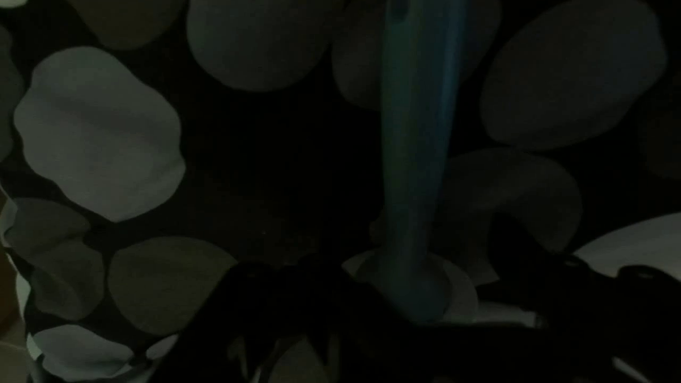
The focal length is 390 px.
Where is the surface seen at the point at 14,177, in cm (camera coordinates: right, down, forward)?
(-16.8, -0.8, 20.0)

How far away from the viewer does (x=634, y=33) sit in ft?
0.406

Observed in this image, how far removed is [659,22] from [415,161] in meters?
0.087

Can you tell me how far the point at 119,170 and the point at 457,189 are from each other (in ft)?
0.481

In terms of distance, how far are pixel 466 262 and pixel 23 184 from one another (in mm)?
222

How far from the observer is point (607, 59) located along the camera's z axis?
12.8 cm

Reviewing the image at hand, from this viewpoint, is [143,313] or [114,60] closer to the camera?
[114,60]

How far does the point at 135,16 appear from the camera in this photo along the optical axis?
13.7 centimetres

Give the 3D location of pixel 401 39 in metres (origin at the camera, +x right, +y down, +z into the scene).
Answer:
(0.017, -0.043, 0.110)

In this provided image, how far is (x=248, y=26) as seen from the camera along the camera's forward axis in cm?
13.1

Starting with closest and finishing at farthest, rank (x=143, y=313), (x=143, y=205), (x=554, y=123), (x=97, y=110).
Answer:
(x=554, y=123), (x=97, y=110), (x=143, y=205), (x=143, y=313)

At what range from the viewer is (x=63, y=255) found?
0.209m

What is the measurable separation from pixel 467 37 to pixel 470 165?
0.155 ft

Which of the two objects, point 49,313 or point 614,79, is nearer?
point 614,79

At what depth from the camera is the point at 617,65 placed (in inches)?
5.06

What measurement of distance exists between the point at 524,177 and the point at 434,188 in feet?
0.145

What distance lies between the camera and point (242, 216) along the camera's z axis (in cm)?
17.8

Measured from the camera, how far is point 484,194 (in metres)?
0.157

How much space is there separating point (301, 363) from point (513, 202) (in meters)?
0.141

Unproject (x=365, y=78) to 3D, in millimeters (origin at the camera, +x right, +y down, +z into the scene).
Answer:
(8, -40, 138)

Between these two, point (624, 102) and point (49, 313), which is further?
point (49, 313)

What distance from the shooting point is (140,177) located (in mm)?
174

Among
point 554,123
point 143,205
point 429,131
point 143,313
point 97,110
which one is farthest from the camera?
point 143,313
